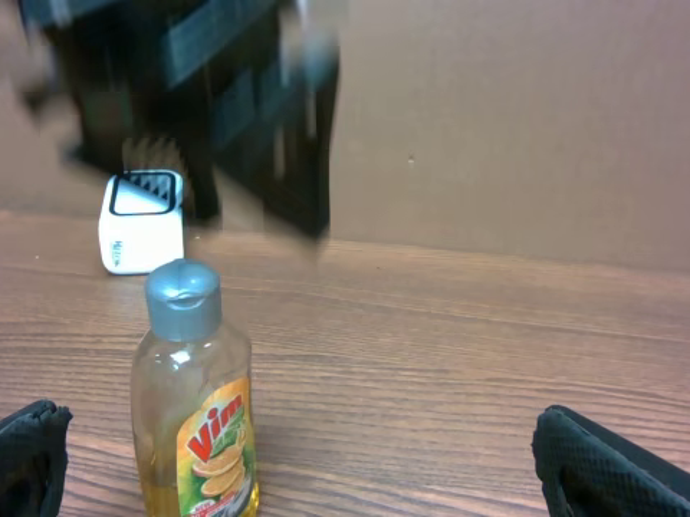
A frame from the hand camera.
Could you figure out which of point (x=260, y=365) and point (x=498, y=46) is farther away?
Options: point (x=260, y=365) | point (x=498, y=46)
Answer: point (x=498, y=46)
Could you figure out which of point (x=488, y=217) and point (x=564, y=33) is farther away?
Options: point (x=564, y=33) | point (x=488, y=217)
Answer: point (x=488, y=217)
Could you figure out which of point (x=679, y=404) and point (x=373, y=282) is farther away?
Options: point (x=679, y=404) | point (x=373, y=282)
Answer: point (x=373, y=282)
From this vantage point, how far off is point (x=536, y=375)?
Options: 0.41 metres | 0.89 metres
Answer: 0.41 metres
